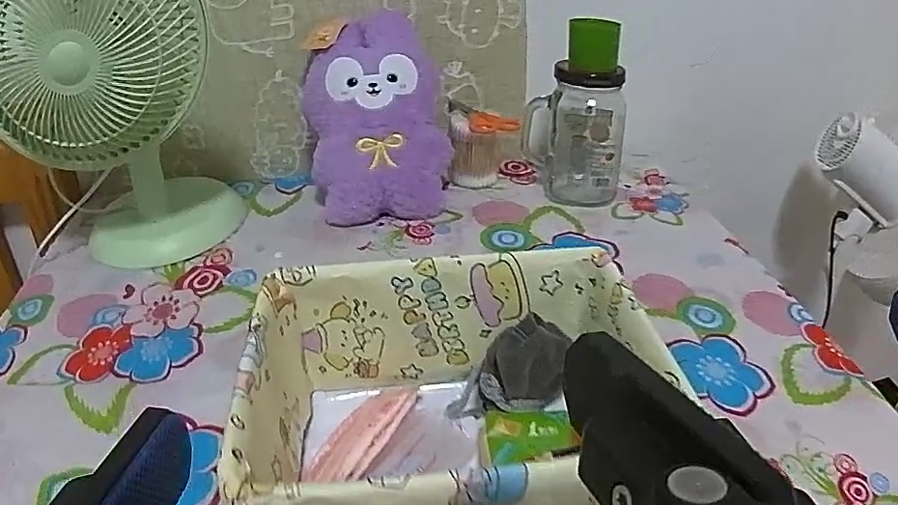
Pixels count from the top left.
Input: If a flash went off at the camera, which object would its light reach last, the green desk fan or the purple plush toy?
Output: the purple plush toy
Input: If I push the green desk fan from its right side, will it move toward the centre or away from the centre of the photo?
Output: away from the centre
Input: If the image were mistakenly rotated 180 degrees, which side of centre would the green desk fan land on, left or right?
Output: right
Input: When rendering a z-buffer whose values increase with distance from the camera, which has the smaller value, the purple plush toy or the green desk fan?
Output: the green desk fan
